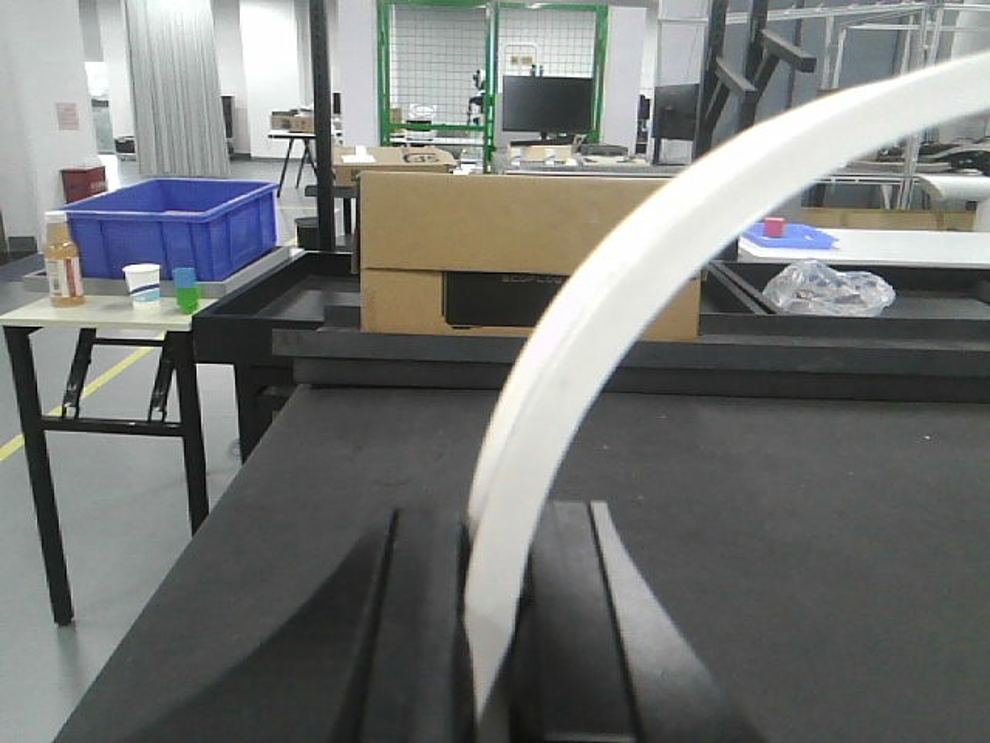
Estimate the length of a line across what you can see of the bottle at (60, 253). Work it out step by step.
Actual span: about 17.6 cm
Endpoints: (55, 213), (67, 305)
Span in pixels = sqrt((67 - 55)^2 + (305 - 213)^2) = 93 px
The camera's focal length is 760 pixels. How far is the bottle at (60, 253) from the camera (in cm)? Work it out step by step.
Depth = focal length * actual span / span in pixels = 760 * 17.6 / 93 = 143.8 cm
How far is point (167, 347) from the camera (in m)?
1.488
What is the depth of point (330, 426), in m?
0.934
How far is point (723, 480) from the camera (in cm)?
81.6
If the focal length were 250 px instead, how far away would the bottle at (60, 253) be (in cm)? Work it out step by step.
Depth = focal length * actual span / span in pixels = 250 * 17.6 / 93 = 47.3 cm
